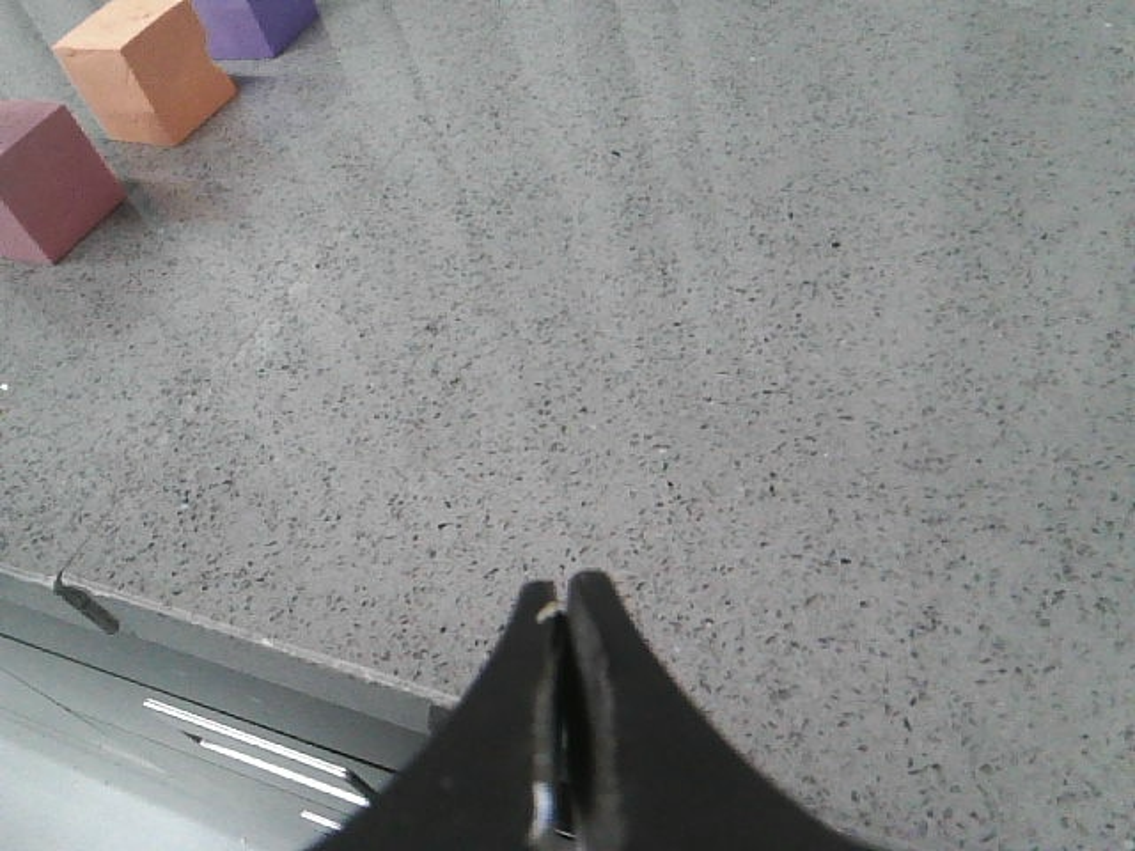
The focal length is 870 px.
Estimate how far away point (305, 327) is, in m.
0.39
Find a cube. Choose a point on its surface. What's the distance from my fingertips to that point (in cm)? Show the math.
Where the fingertips would meet: pixel (584, 644), depth ~ 11.7 cm
Cube: pixel (135, 61), depth ~ 49.2 cm
Ahead = object depth - fingertip depth = 49.2 - 11.7 = 37.5 cm
Right of the fingertips ~ -24.1 cm
Down from the fingertips ~ -22.4 cm
Straight-line distance = sqrt(ahead**2 + right**2 + down**2) = sqrt(37.5**2 + (-24.1)**2 + (-22.4)**2) = 49.9 cm
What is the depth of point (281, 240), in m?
0.44
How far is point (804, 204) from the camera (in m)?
0.37
